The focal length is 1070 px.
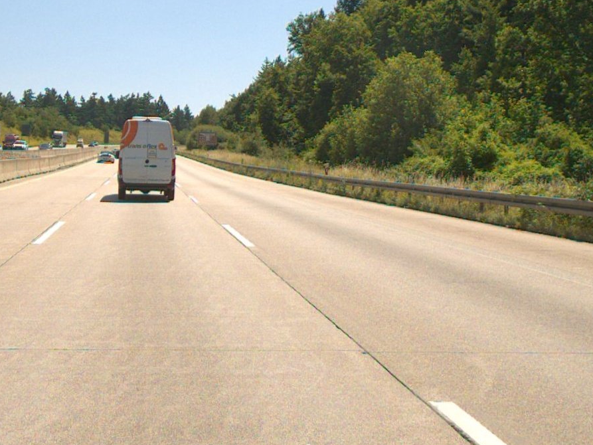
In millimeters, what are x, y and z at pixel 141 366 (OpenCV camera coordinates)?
(-1123, 999, 7778)

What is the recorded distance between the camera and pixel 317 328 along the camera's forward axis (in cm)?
973

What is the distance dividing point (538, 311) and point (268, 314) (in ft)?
9.21

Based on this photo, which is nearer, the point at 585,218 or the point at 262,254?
the point at 262,254

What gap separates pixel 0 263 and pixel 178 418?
9015mm

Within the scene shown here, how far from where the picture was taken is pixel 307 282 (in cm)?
1336

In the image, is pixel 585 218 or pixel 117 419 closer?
pixel 117 419

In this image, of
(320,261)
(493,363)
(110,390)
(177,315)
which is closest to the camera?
(110,390)

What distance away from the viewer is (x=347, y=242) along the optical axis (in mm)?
19712

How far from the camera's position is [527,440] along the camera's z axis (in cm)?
611

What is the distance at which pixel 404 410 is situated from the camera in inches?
265

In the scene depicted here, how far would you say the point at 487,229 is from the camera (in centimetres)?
2426

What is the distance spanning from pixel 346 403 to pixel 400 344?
7.53ft

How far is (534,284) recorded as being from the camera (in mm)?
13754

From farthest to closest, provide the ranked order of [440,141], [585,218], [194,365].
[440,141] > [585,218] > [194,365]

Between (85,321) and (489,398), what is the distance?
4167 mm

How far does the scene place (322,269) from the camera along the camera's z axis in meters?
14.9

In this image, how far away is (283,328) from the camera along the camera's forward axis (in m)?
9.70

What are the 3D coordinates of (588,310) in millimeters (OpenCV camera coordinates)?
(2955, 842, 11442)

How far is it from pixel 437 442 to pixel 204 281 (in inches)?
297

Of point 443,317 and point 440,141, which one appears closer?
point 443,317

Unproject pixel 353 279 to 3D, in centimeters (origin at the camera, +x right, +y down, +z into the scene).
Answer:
(72, 69, 1395)

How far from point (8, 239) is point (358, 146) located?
1944 inches
